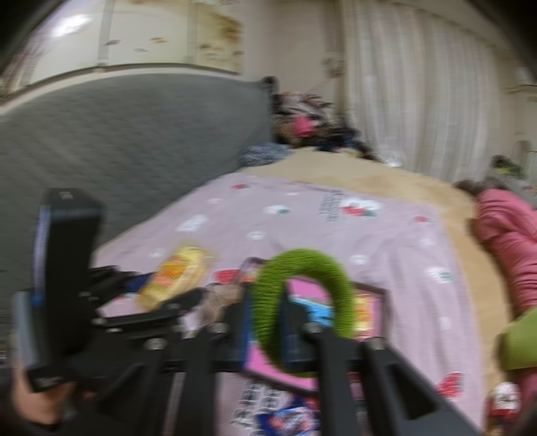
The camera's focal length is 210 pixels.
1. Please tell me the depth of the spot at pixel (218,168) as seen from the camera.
41 in
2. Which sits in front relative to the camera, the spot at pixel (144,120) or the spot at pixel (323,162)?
the spot at pixel (144,120)
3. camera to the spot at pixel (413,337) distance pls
11 in
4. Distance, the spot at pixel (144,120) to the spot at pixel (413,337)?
40 in
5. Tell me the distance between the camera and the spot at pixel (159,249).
20 in
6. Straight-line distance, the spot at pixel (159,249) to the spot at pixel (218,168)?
26 in
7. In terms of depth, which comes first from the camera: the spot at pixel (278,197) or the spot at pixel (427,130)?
the spot at pixel (278,197)
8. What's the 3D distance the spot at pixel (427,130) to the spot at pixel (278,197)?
89 in
